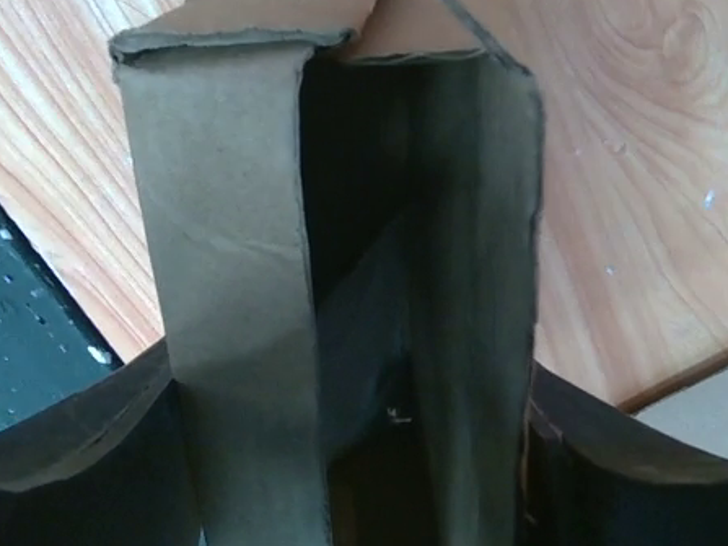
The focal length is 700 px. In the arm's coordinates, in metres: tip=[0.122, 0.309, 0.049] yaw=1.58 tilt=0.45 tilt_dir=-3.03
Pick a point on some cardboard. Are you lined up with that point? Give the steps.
Cardboard: at (316, 30)
Spot straight below the gripper: (308, 330)
Gap right in the image ~ 0.008 m
Gap up in the image ~ 0.067 m
Image right, in the arm's axes = (cos(yaw), sin(yaw)) = (cos(1.58), sin(1.58)) = (-0.009, 1.000)
Image up, in the arm's axes = (-sin(yaw), cos(yaw)) = (-1.000, -0.009)
Move = gap right * image right + gap up * image up = 0.008 * (-0.009, 1.000) + 0.067 * (-1.000, -0.009) = (-0.067, 0.007) m
Target = tip + move = (0.122, 0.309) + (-0.067, 0.007) = (0.055, 0.316) m
Length of the move = sqrt((-0.067)**2 + 0.007**2) = 0.067 m
Lined up (within 0.02 m)? 0.067 >= 0.02, so no
